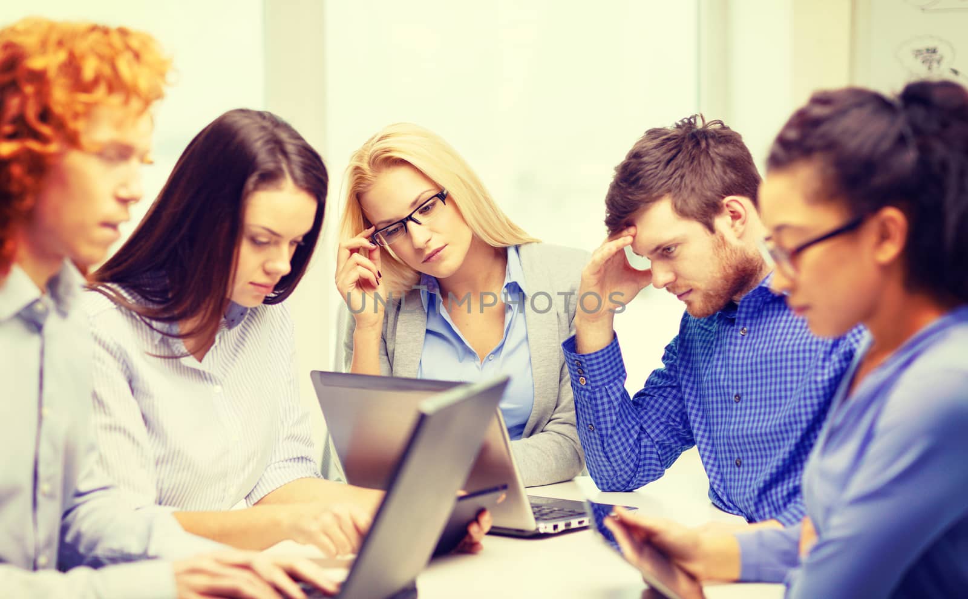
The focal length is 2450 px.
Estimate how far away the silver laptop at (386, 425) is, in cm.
294.6
